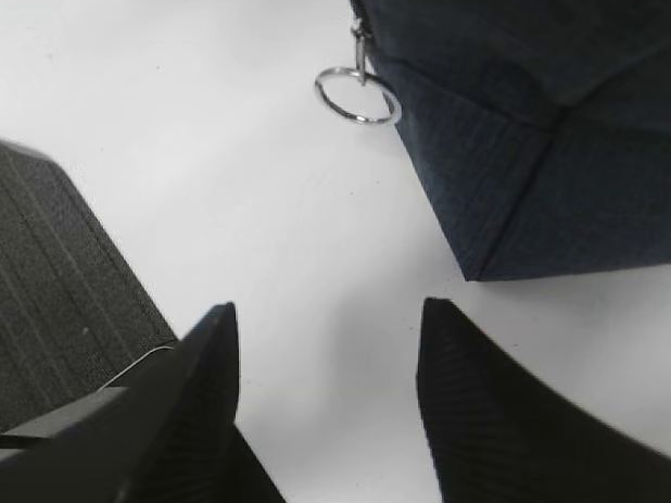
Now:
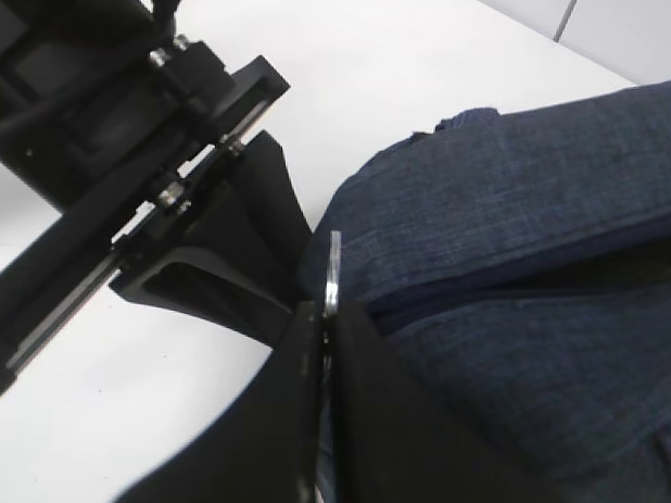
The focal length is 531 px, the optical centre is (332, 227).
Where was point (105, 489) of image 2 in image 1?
[169, 163]
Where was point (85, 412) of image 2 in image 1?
[140, 89]
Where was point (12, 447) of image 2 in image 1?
[70, 124]
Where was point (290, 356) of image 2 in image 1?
on the gripper
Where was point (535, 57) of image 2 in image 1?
out of view
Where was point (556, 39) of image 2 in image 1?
out of view
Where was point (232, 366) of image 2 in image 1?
[300, 38]
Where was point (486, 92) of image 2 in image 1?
out of view
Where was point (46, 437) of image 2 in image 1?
[103, 114]
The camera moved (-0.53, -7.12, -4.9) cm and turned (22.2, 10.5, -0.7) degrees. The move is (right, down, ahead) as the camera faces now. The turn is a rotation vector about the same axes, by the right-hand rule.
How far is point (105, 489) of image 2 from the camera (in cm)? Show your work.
Match in image 1: (169, 163)
Lens distortion: small
Corrected for the turn = (169, 163) rotated by (-22.2, -10.5, 0.7) degrees = (46, 374)
Disparity in y = 374 - 489 = -115 px
Pixels from centre = 374 - 227 = 147 px
Depth = (focal length × move down - pixels from centre × move ahead) / disparity = (531 × (-7.12) - 147 × (-4.9)) / (-115) = (-3780.72 - (-720.3)) / (-115) = -3060.42 / (-115) = 26.6 cm
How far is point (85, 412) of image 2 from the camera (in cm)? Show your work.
Match in image 1: (140, 89)
Lens distortion: small
Corrected for the turn = (140, 89) rotated by (-22.2, -10.5, 0.7) degrees = (27, 293)
Disparity in y = 293 - 412 = -119 px
Pixels from centre = 293 - 227 = 66 px
Depth = (focal length × move down - pixels from centre × move ahead) / disparity = (531 × (-7.12) - 66 × (-4.9)) / (-119) = (-3780.72 - (-323.4)) / (-119) = -3457.32 / (-119) = 29.1 cm
